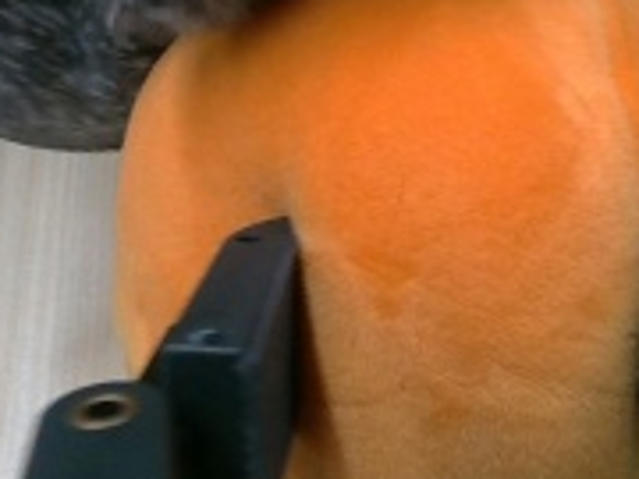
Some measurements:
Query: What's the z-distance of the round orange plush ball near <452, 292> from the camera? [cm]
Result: 8.0 cm
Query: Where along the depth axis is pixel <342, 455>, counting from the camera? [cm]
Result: 8.6 cm
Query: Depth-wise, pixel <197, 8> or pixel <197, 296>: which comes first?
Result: Pixel <197, 296>
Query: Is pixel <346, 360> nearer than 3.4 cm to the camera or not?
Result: No
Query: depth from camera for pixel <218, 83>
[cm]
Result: 9.9 cm
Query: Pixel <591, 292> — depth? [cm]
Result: 7.9 cm
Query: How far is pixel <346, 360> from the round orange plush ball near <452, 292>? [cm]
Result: 1.4 cm
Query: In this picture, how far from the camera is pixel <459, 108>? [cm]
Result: 8.1 cm
